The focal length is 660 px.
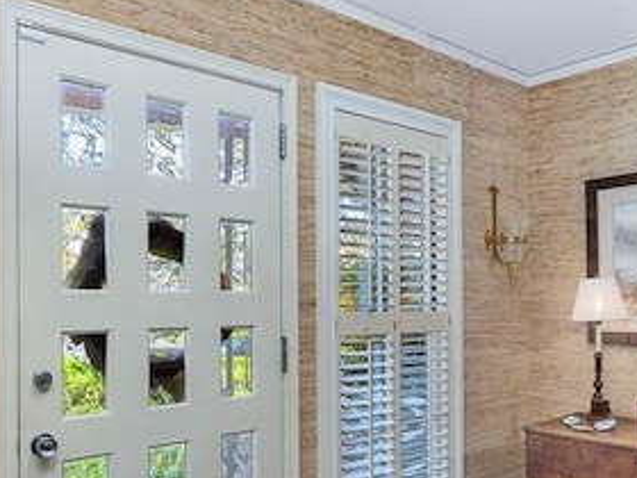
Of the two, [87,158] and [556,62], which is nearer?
[87,158]

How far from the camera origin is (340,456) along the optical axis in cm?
264

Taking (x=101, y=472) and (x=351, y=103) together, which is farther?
(x=351, y=103)

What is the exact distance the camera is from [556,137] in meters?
3.57

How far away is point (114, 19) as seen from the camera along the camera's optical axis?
2225mm

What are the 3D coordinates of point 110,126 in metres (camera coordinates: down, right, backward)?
(-0.34, -0.65, -2.17)

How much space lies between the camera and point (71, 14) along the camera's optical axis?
7.00ft

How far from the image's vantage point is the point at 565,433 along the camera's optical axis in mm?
2760

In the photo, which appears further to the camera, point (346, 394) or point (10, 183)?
point (346, 394)

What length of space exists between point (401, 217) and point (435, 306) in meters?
0.46

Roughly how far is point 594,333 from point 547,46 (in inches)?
56.0

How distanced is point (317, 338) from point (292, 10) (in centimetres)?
128

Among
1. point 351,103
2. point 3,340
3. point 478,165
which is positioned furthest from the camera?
point 478,165

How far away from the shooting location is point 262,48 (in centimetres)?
258

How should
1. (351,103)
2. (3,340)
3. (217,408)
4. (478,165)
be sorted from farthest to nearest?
(478,165) → (351,103) → (217,408) → (3,340)

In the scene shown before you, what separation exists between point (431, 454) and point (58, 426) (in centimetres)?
173

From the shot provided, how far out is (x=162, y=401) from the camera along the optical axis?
7.21 ft

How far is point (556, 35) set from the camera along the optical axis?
10.4 feet

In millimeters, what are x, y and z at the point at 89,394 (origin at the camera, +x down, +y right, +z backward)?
(491, -710, -2044)

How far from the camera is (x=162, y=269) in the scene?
224 centimetres

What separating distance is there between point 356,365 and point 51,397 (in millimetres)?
1233

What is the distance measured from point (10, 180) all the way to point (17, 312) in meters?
0.38

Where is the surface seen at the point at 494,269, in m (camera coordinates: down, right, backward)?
(0.17, 0.92, -3.41)
